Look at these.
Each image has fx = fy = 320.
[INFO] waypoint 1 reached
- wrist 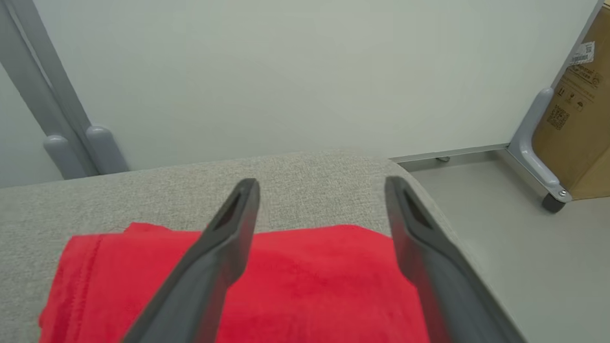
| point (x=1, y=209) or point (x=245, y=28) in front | point (x=1, y=209) |
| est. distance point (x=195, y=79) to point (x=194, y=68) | 0.7in |
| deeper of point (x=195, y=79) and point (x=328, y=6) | point (x=195, y=79) |
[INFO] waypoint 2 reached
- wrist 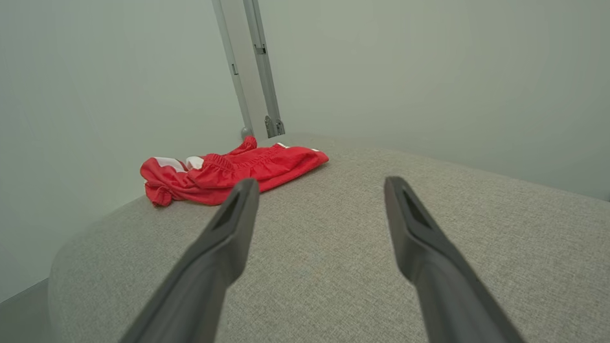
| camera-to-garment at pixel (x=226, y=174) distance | 16.8in |
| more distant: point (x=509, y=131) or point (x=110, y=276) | point (x=509, y=131) |
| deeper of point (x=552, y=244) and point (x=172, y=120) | point (x=172, y=120) |
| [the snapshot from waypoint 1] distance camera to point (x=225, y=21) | 15.5in |
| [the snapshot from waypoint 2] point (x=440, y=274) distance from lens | 2.9in |
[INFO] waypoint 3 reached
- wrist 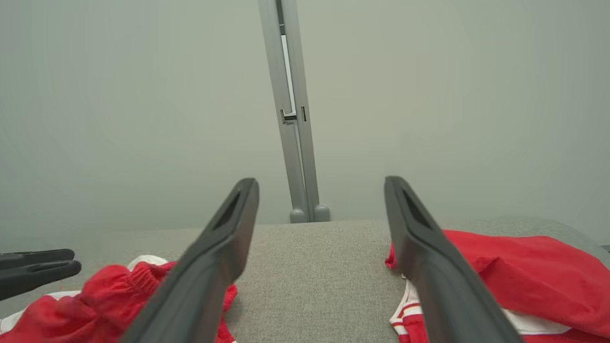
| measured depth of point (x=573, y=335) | 10.3in |
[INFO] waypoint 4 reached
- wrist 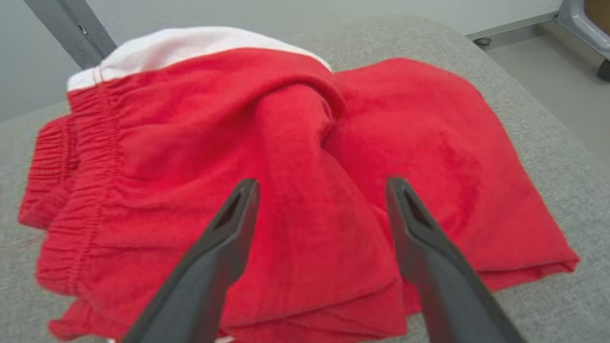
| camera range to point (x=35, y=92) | 21.5in |
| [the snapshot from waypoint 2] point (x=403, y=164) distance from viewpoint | 17.7in |
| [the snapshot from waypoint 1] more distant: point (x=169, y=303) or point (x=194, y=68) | point (x=194, y=68) |
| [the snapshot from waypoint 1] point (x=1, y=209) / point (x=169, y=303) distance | 9.1in |
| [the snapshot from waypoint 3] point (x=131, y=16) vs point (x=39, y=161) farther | point (x=39, y=161) |
